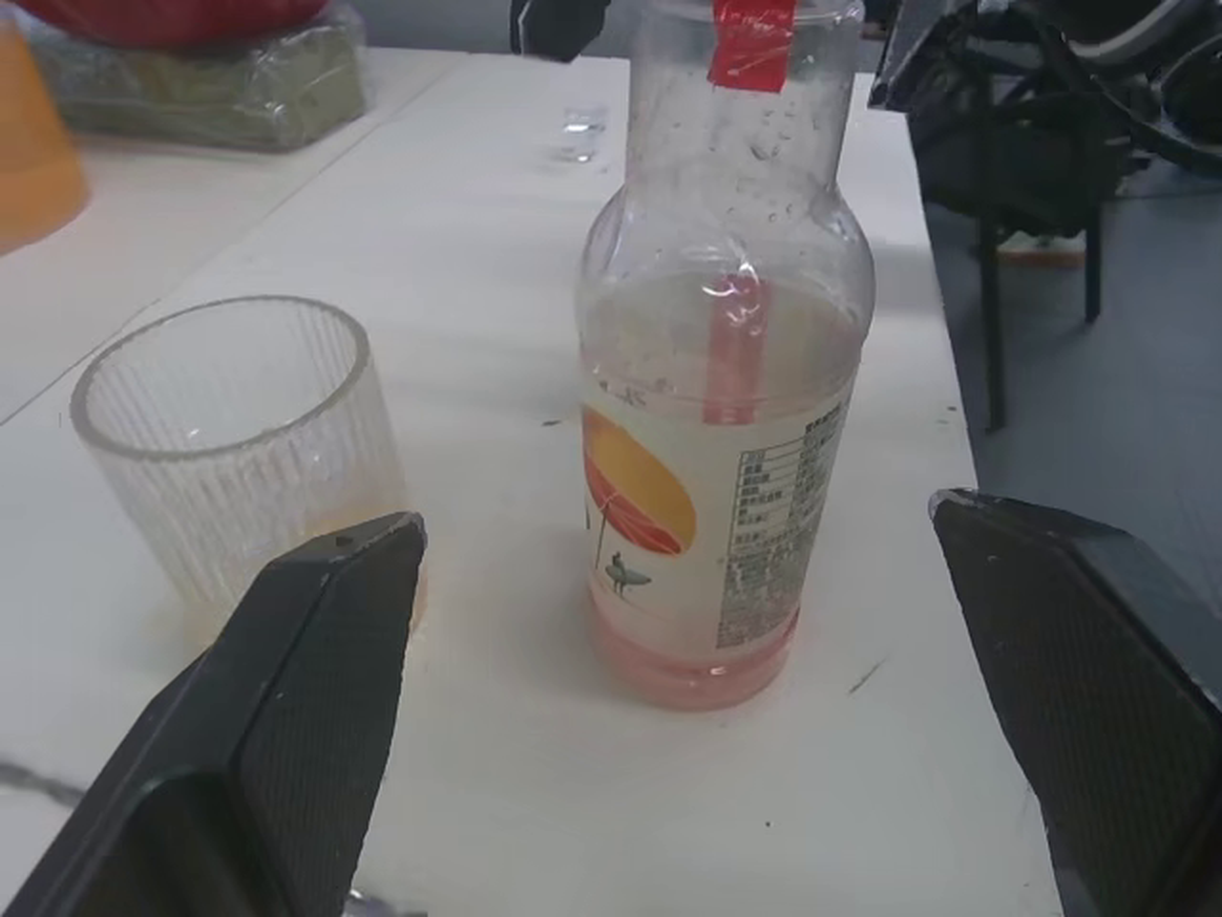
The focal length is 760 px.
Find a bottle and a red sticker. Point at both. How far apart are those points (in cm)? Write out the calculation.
Bottle: at (728, 266), depth ≈ 14.1 cm
Red sticker: at (753, 27), depth ≈ 12.2 cm
Gap in the image plane ≈ 3.4 cm
Depth gap = 14.1 − 12.2 = 1.9 cm
Straight-line distance = √(gap in the image plane² + depth gap²) = √(3.4² + 1.9²) = 3.9 cm
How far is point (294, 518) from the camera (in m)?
0.178
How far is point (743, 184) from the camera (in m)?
0.137
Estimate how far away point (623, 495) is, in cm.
16.7
